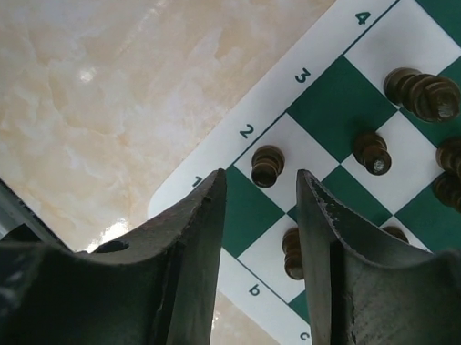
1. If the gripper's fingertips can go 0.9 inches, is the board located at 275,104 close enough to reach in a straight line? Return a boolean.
False
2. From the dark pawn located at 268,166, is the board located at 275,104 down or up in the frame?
Up.
